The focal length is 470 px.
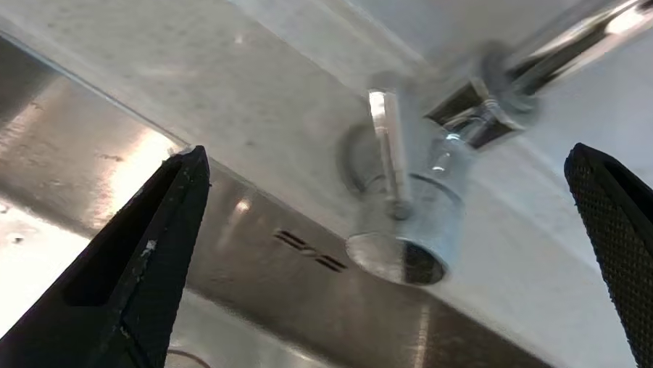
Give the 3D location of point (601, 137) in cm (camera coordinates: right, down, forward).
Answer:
(18.1, -3.0, 29.8)

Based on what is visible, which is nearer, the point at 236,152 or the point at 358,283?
the point at 236,152

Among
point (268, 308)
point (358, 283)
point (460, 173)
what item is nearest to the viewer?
point (460, 173)

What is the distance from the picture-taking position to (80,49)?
24.6 cm

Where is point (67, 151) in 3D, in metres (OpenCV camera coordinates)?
(-0.161, -0.020, 0.301)

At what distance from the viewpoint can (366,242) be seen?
20.1 cm

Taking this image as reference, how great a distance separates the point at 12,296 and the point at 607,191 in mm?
408

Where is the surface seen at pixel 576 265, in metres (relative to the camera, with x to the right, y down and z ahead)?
(0.208, 0.067, 0.380)

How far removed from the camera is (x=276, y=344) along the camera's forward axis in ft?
1.456

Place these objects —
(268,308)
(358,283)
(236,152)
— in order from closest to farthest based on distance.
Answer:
1. (236,152)
2. (358,283)
3. (268,308)

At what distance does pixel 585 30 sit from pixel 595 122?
0.544 feet

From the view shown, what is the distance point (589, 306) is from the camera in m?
0.372

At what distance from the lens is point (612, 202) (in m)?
0.093

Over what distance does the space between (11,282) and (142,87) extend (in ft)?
0.721

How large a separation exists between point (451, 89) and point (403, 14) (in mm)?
99

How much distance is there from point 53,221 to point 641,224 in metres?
0.411

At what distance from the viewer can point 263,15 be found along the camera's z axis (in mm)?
295

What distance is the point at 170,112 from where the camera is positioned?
25.8cm

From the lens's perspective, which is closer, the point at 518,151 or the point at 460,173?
the point at 460,173

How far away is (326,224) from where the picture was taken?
0.279 meters

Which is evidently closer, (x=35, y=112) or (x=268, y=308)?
(x=35, y=112)

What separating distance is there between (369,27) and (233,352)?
0.306 meters

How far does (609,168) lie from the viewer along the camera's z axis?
0.324 feet
